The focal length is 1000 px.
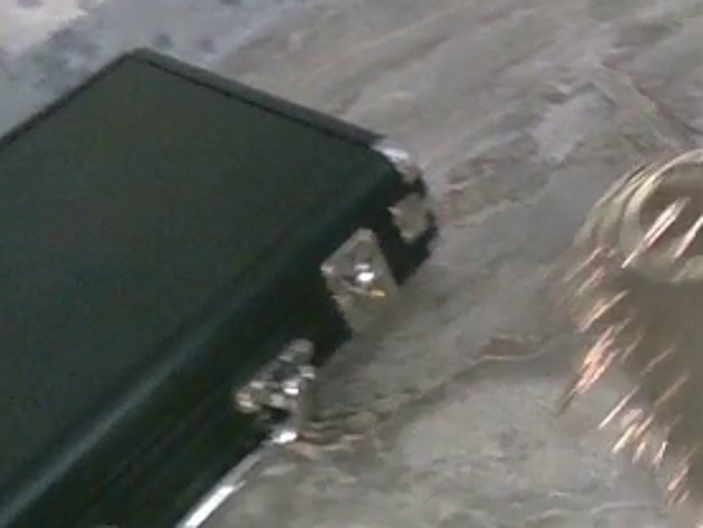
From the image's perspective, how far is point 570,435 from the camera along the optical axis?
0.371 metres

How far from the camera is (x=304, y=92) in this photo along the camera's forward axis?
581mm

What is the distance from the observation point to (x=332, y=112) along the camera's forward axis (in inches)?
21.97

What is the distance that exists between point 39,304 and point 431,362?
0.154 meters

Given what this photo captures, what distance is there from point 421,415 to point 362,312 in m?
0.049

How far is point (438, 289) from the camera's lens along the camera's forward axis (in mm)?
443

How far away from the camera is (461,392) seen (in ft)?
1.312

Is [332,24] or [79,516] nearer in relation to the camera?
[79,516]

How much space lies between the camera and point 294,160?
1.387 feet

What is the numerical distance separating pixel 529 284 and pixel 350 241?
86 millimetres

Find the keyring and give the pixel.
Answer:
(676,228)

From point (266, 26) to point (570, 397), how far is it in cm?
38.7

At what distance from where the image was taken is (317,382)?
42.7 cm

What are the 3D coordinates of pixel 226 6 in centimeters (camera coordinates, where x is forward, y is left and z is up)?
(65.0, 7.8, 16.5)

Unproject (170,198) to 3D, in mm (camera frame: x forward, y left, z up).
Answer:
(429, 73, 28)

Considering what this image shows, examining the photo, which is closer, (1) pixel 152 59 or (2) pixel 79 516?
(2) pixel 79 516

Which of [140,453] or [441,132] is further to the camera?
[441,132]

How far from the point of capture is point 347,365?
42.9 cm
